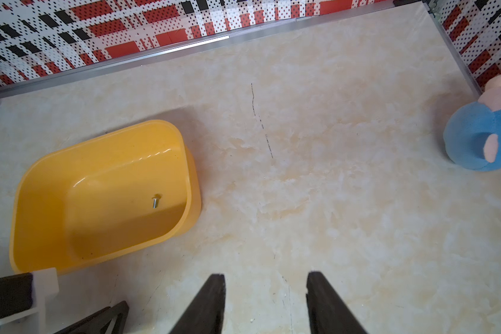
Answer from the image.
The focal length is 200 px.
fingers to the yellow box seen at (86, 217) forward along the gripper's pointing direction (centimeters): 19.9
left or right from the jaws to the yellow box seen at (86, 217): left
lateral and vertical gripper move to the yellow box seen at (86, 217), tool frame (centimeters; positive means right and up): -29.1, -11.5
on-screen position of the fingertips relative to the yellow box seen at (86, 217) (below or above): below
